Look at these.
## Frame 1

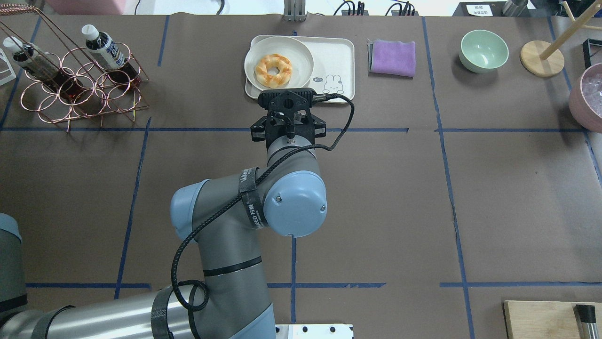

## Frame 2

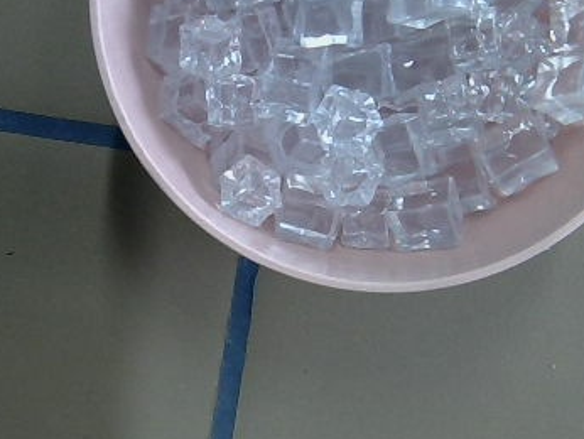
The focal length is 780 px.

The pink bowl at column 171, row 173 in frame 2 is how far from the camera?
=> 28.6 cm.
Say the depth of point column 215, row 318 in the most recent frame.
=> 36.3 cm.
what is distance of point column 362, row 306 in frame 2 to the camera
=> 37.1 cm.
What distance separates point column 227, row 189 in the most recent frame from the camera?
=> 30.6 cm.
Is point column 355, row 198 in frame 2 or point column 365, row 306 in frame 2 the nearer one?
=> Point column 355, row 198 in frame 2.
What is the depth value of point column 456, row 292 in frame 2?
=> 37.6 cm.
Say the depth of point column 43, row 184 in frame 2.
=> 35.6 cm.
